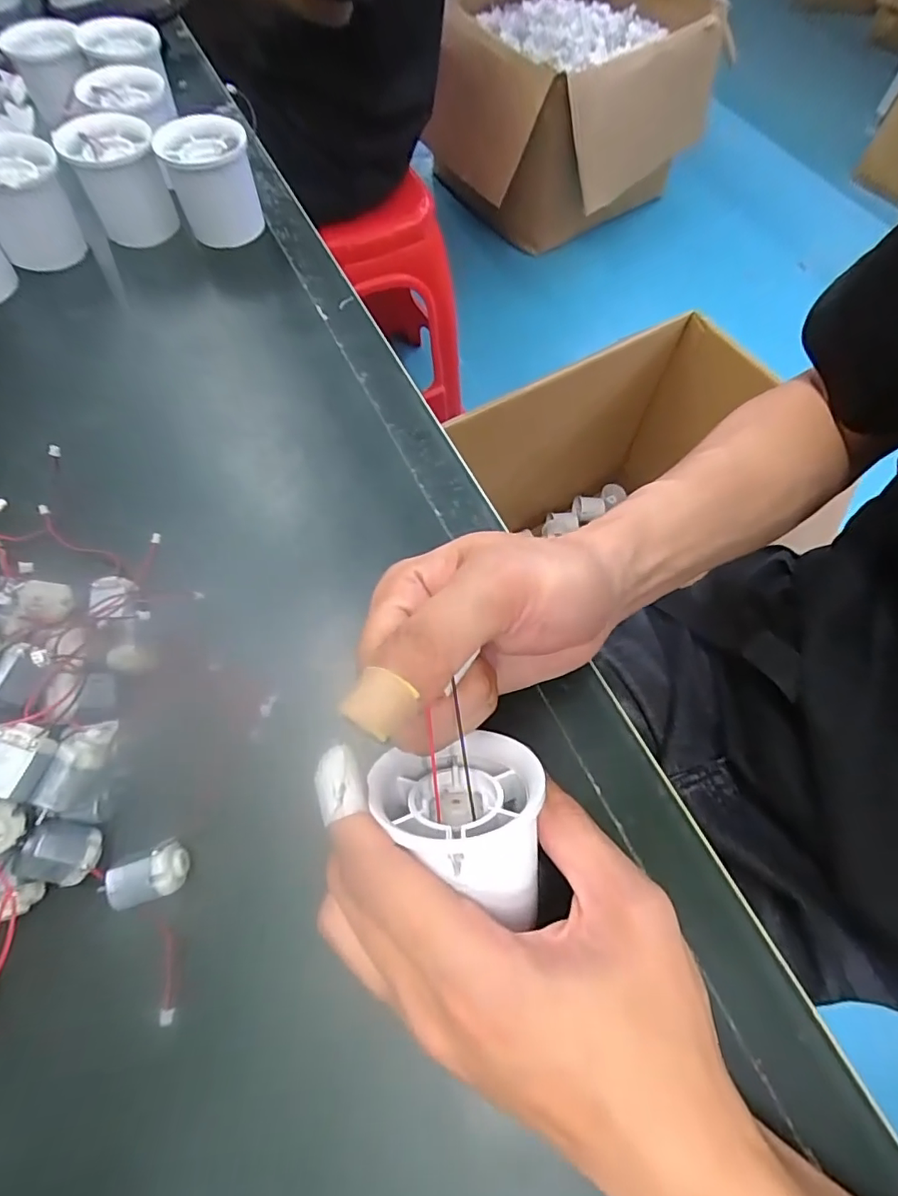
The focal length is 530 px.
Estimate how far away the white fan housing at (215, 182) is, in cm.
35.5
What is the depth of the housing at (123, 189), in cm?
35.2
